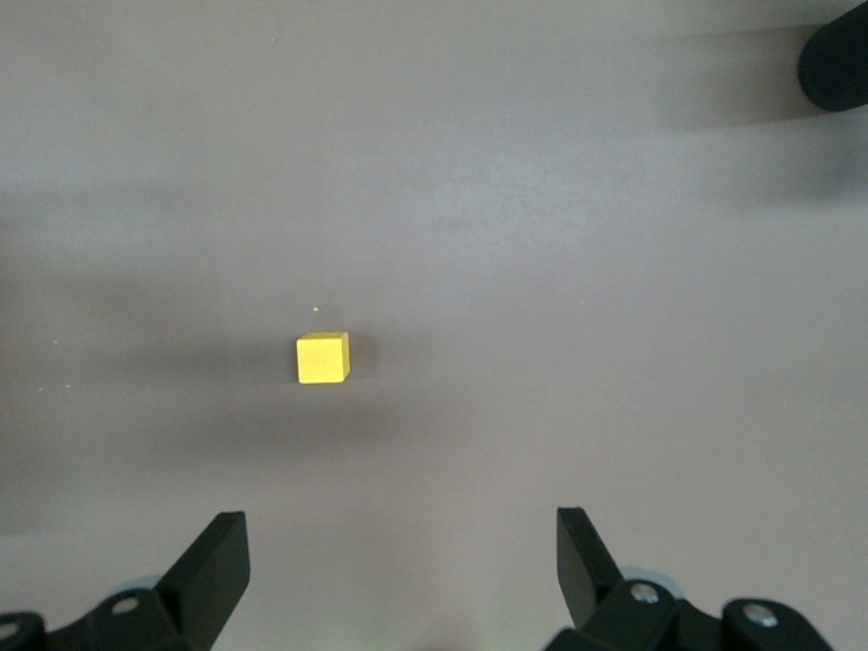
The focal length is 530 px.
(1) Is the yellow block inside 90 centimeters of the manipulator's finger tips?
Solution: yes
